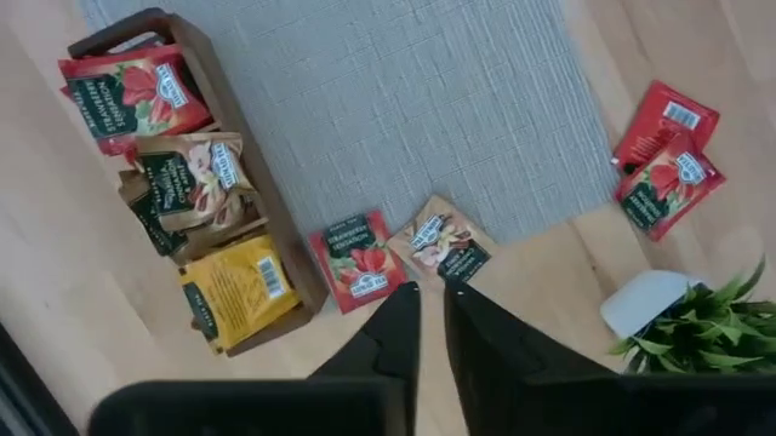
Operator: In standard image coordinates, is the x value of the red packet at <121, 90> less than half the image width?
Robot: Yes.
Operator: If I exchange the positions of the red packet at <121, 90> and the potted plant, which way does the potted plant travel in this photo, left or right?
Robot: Left.
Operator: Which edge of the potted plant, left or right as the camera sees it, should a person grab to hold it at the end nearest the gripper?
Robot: Left.
